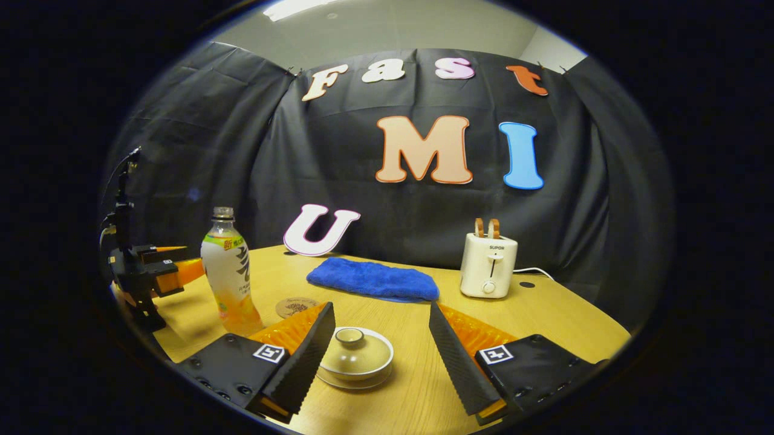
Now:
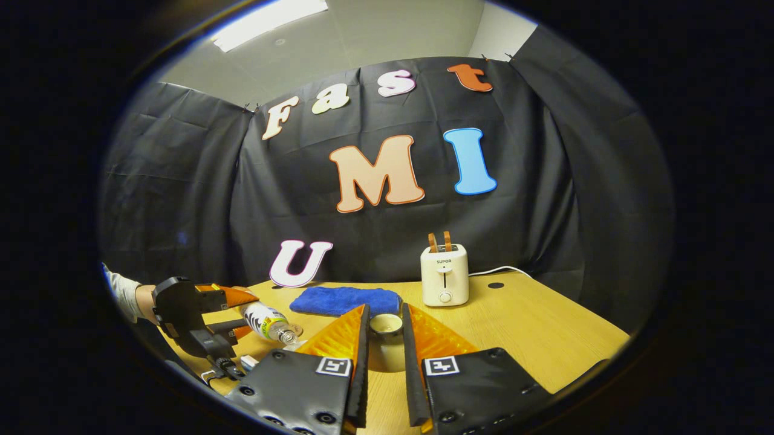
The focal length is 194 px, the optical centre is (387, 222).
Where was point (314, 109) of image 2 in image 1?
[365, 77]
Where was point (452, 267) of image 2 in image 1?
[503, 255]
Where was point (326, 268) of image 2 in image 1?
[348, 240]
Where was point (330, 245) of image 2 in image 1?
[357, 216]
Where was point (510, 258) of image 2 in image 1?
[541, 260]
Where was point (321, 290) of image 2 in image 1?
[344, 263]
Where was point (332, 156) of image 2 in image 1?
[380, 122]
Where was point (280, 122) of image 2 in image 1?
[325, 86]
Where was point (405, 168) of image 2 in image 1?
[457, 148]
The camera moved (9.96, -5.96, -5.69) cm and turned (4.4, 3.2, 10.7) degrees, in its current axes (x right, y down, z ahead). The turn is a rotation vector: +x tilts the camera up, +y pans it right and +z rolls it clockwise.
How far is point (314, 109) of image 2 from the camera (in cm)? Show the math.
In image 1: (365, 77)
Lens distortion: too large to triangulate
Estimated depth ≈ 91.9 cm
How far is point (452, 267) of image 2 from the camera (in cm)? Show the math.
In image 1: (503, 255)
Lens distortion: too large to triangulate
Estimated depth ≈ 45.6 cm
